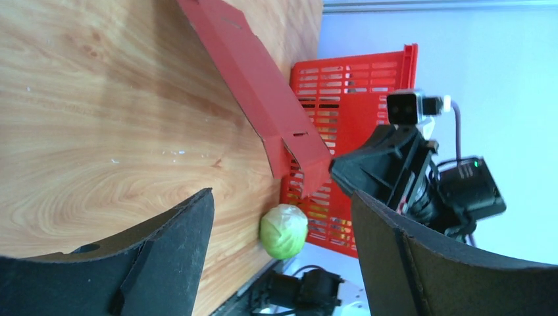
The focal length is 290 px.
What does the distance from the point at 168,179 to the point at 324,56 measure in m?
0.765

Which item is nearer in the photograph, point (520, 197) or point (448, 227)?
point (448, 227)

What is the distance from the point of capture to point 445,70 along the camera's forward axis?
2.646 feet

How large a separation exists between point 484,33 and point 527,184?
0.426 m

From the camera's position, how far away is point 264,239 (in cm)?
51.1

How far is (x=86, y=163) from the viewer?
18.8 cm

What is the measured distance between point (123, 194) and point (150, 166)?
3.4cm

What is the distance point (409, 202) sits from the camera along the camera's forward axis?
0.989ft

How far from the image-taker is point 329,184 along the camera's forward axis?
0.588 m

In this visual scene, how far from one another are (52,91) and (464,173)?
0.394 meters

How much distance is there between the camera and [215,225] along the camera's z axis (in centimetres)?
37.0

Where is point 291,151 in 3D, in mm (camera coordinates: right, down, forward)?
(6, -7, 208)

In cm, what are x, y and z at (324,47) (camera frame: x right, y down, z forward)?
(12.8, -36.5, 91.2)

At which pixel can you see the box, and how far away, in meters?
(257, 79), 0.237 meters

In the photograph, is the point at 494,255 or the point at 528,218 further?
the point at 528,218

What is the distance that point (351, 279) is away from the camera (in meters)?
0.848

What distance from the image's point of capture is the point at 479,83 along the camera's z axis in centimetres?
78.0
